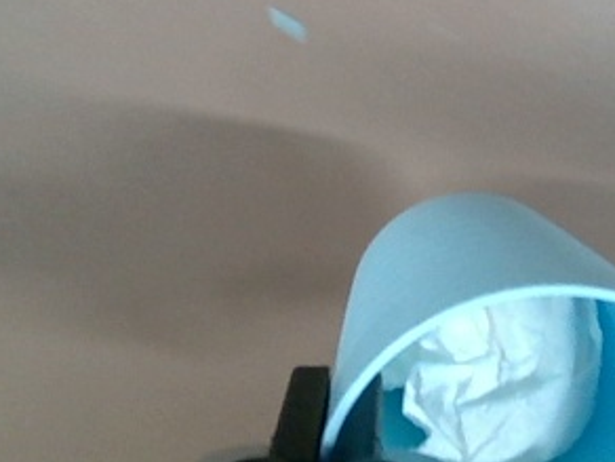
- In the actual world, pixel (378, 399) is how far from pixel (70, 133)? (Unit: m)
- Close to 0.146 m.
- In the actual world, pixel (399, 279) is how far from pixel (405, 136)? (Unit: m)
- Close to 0.099 m.
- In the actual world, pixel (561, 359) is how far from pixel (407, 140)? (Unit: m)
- Close to 0.095 m.
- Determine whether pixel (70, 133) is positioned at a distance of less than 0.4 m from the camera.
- yes
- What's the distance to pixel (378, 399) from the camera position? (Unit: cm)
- Around 15.4 cm.
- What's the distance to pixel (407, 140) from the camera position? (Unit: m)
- It's roughly 0.258 m from the lens.
